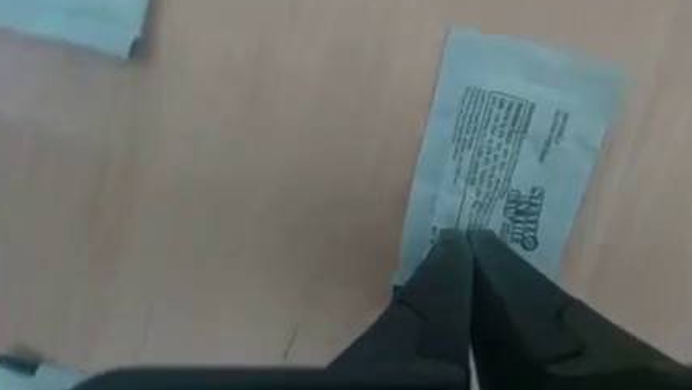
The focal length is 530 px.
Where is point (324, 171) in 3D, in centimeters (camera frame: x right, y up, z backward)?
(-0.3, 0.4, -8.6)

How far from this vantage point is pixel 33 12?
0.080 meters

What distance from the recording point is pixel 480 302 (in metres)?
0.081

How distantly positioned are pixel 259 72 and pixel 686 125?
0.235ft

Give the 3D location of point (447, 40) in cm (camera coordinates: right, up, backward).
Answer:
(1.6, 2.4, -8.1)

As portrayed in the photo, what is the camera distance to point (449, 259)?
0.087 meters

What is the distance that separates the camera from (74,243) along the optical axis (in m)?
0.087

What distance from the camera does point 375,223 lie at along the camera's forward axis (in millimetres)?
88

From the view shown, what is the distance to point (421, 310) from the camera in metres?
0.070

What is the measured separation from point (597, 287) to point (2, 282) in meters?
0.098

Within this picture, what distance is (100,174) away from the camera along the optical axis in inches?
3.35

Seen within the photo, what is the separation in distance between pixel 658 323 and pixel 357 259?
5.7cm

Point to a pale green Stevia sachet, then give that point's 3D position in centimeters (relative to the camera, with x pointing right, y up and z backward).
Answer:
(516,156), at (2.8, 0.6, -8.6)

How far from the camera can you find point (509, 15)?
0.080 metres
